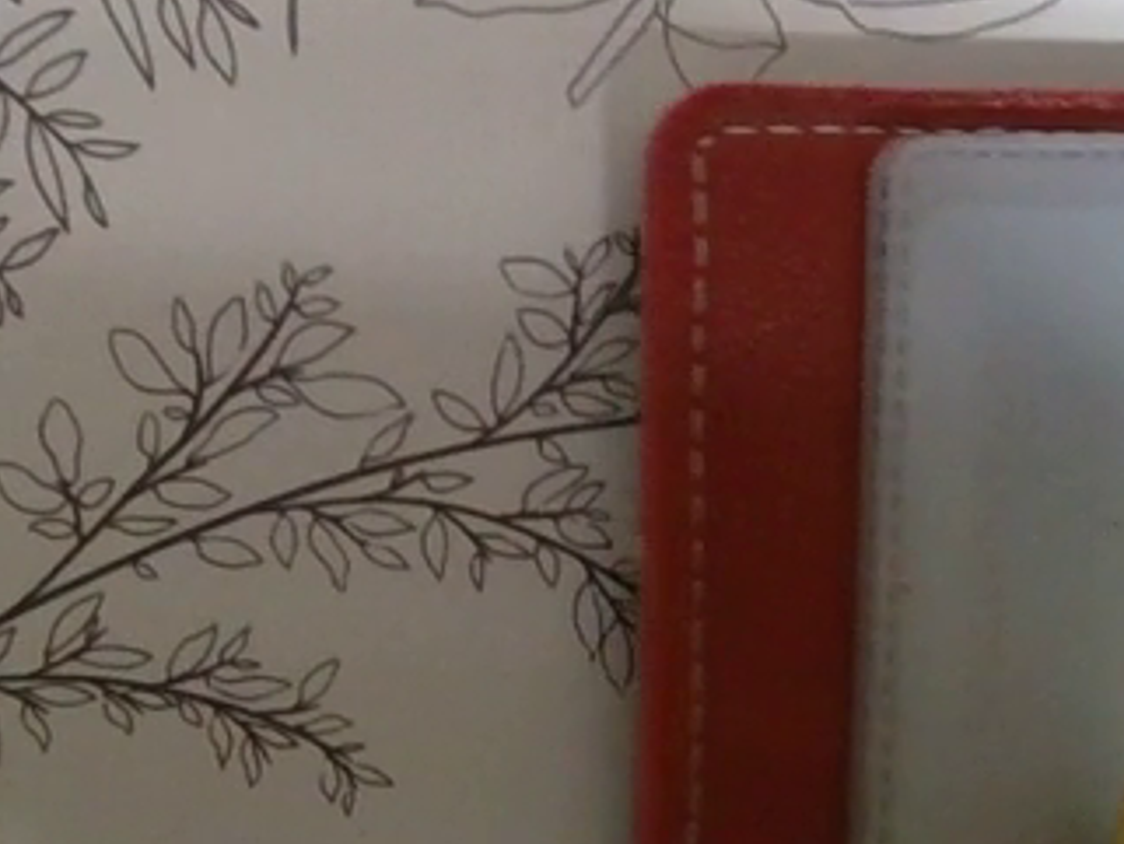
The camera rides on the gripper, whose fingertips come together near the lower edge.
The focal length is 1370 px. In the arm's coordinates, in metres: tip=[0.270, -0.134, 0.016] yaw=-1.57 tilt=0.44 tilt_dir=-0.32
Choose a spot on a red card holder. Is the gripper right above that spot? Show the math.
Red card holder: pixel (754, 218)
Going straight down, the gripper lands at: (444, 798)
Gap right in the picture ~ 0.020 m
Gap up in the picture ~ 0.041 m
Picture right, in the arm's axes = (cos(yaw), sin(yaw)) = (cos(-1.57), sin(-1.57)) = (0.001, -1.000)
Picture up, in the arm's axes = (-sin(yaw), cos(yaw)) = (1.000, 0.001)
Move = gap right * picture right + gap up * picture up = 0.020 * (0.001, -1.000) + 0.041 * (1.000, 0.001) = (0.041, -0.020) m
Goal = tip + move = (0.270, -0.134) + (0.041, -0.020) = (0.311, -0.154) m
Distance to move = sqrt(0.041**2 + (-0.020)**2) = 0.046 m
Lined up (within 0.02 m)? 0.046 >= 0.02, so no
